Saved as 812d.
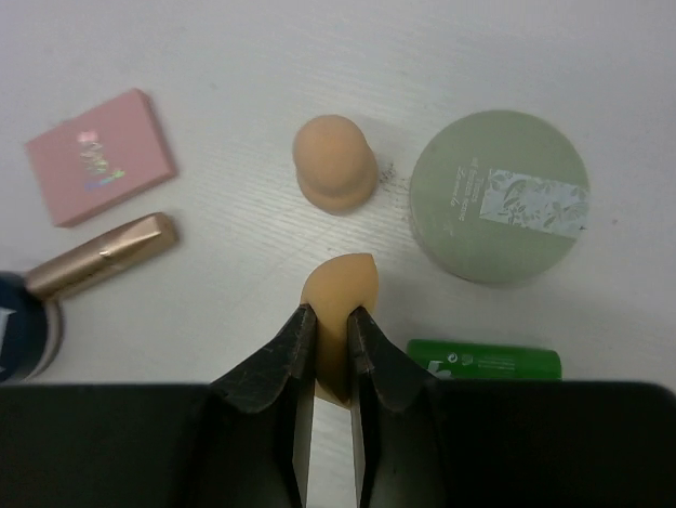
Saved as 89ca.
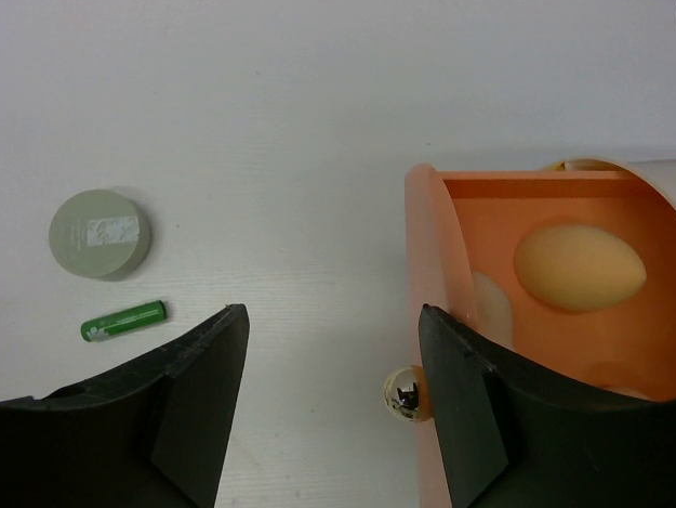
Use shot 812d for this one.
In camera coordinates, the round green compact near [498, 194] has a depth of 0.184 m.
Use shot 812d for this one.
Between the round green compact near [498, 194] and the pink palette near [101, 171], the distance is 0.204 m.
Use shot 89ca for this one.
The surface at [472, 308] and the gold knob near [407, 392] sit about 0.048 m from each other.
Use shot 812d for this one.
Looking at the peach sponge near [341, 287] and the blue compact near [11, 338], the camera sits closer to the peach sponge.
